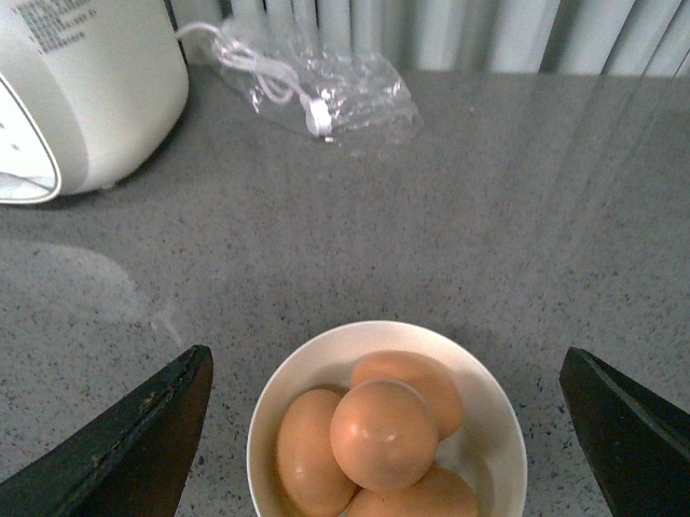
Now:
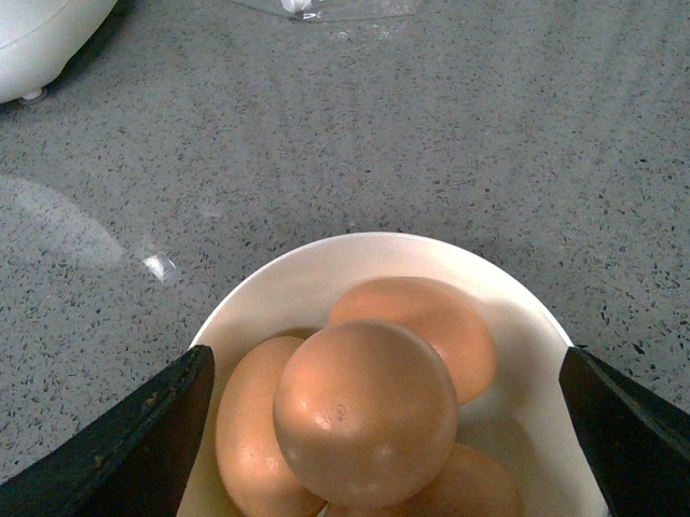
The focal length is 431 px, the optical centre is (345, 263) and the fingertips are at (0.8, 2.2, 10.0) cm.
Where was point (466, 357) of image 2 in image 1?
[443, 406]
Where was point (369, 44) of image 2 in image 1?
[374, 166]
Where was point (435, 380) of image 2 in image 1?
[426, 417]
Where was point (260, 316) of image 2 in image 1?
[303, 375]
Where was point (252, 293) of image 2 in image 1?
[298, 360]
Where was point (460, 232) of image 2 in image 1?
[440, 318]
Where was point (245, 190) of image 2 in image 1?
[280, 276]
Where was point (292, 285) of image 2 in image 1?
[325, 354]
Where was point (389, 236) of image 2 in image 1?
[393, 323]
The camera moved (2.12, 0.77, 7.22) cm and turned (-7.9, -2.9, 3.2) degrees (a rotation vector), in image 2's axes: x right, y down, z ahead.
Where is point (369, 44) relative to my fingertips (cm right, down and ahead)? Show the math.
In image 1: (374, 166)
Lens distortion: small
Corrected for the turn = (374, 166) rotated by (7.9, 2.9, -3.2) degrees = (390, 98)
Parallax in y = 98 - 44 = 54 px
Pixels from centre = 98 - 263 = -165 px
Depth = (focal length * move down - pixels from centre * move ahead) / parallax = (431 * 0.77 - (-165) * 7.22) / 54 = (331.87 - (-1191.3)) / 54 = 1523.17 / 54 = 28.2 cm
Right of the camera ~ 1.6 cm
Down from the camera ~ -14.6 cm
From the fingertips = (right, down, depth) - fingertips = (1.6, -14.6, 28.2) - (0.8, 2.2, 10.0) = (0.8, -16.8, 18.2) cm
If I closed now, would that point be between the fingertips? no
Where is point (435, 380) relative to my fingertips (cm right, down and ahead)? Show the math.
In image 1: (426, 417)
Lens distortion: small
Corrected for the turn = (426, 417) rotated by (7.9, 2.9, -3.2) degrees = (452, 349)
Parallax in y = 349 - 380 = -31 px
Pixels from centre = 349 - 263 = 86 px
Depth = (focal length * move down - pixels from centre * move ahead) / parallax = (431 * 0.77 - 86 * 7.22) / (-31) = (331.87 - 620.92) / (-31) = -289.05 / (-31) = 9.3 cm
Right of the camera = (x - centre x) * depth / focal length = (435 - 345) * 9.3 / 431 = 1.9 cm
Down from the camera = (y - centre y) * depth / focal length = (380 - 263) * 9.3 / 431 = 2.5 cm
From the fingertips = (right, down, depth) - fingertips = (1.9, 2.5, 9.3) - (0.8, 2.2, 10.0) = (1.1, 0.3, -0.7) cm
If I closed now, would that point be between the fingertips? yes
